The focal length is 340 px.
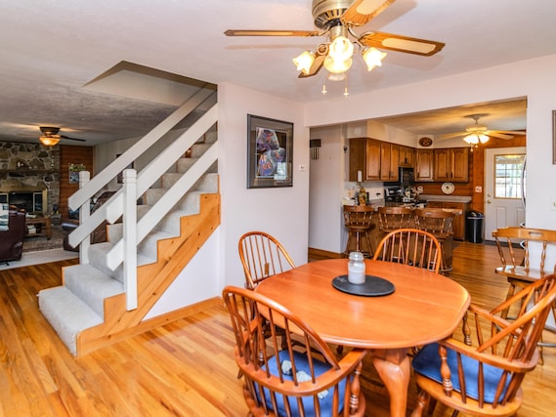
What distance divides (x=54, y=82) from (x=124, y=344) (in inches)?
105

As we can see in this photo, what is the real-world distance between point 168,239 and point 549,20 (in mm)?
3181

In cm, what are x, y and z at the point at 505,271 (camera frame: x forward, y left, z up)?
(277, -182, -51)

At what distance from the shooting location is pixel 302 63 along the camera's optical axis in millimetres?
1766

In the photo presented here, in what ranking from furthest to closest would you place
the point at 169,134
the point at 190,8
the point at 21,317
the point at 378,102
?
the point at 169,134
the point at 378,102
the point at 21,317
the point at 190,8

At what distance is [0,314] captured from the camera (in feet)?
10.3

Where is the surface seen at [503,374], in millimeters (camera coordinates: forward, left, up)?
(1287, -839, -619)

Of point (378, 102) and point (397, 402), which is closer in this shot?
point (397, 402)

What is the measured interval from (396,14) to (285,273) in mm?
1725

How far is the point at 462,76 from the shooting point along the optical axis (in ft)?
10.6

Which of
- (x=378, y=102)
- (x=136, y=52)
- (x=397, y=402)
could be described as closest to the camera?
(x=397, y=402)

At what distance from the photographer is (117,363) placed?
237 cm

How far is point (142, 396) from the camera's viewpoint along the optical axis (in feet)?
6.63

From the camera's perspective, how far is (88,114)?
15.9ft

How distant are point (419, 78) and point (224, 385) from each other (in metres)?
3.19

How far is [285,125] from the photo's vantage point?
4.11 metres

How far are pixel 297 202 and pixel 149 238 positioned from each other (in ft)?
6.38

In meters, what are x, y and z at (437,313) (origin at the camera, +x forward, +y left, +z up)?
(1.52, -0.70, -0.47)

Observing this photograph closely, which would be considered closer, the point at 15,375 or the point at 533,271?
the point at 15,375

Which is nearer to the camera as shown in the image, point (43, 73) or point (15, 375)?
point (15, 375)

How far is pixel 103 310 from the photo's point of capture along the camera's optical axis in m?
2.64

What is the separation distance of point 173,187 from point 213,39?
53.1 inches

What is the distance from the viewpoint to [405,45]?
1705 mm
